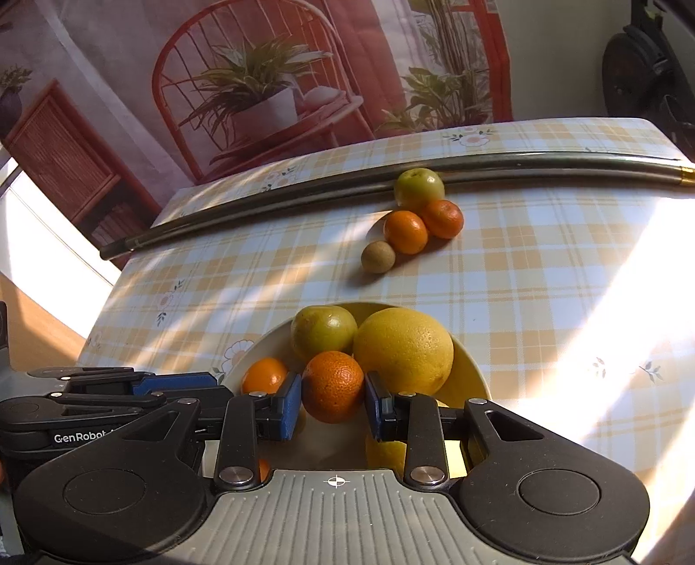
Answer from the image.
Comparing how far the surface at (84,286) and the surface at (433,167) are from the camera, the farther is the surface at (84,286).
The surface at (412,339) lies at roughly 17.2 cm from the camera.
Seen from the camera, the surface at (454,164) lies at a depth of 28.6 cm.
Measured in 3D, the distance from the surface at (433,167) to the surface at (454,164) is 2.2 cm.
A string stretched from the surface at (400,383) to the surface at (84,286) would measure 135.2 cm.
